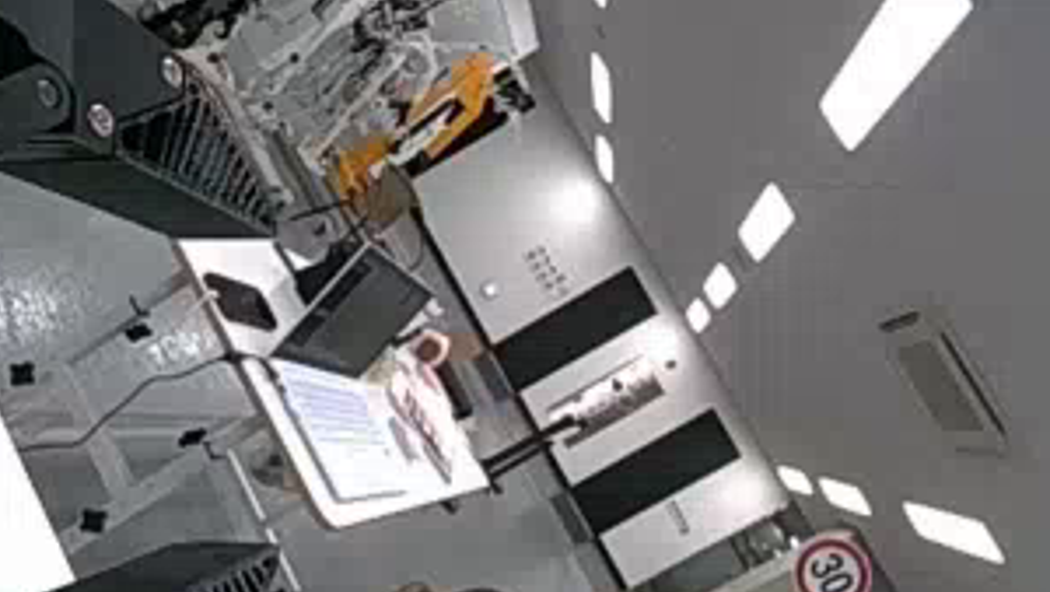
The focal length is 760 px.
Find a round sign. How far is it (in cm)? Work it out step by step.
Location: (834, 569)
Opposite edges: (796, 574), (869, 574)
Size in the image = 869 − 796 = 73 px
Physical size ≈ 43.8 cm
Distance = focal length × physical size ÷ size in the image = 760 × 43.8 ÷ 73 = 456.0 cm
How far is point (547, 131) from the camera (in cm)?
885.3
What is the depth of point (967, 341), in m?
3.569
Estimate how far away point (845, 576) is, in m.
4.514
